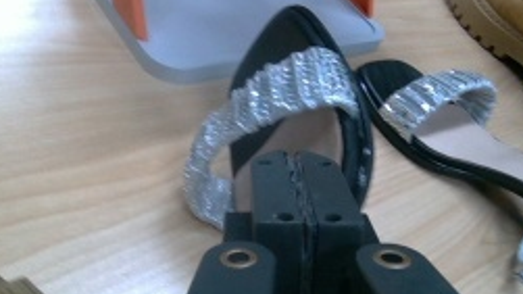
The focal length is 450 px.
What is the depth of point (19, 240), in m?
0.197
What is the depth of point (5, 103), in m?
0.237
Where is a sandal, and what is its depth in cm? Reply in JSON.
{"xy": [292, 111], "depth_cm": 17.9}
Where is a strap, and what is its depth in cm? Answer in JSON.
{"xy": [305, 84], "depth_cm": 18.0}
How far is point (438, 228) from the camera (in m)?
0.299
